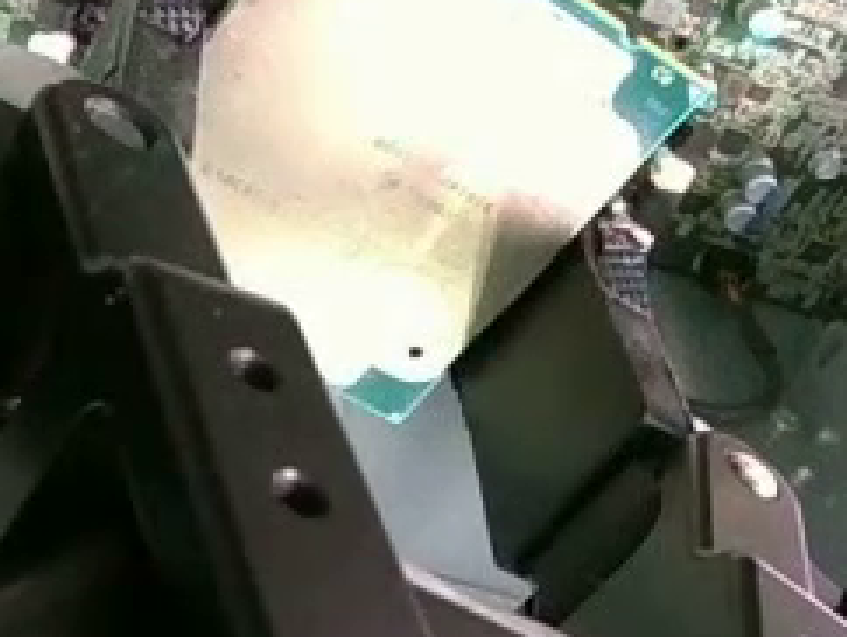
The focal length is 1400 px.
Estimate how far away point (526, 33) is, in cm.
14.0
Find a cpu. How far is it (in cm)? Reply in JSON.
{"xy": [421, 124], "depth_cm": 14.5}
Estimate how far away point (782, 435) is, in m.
0.329
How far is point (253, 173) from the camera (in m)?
0.149
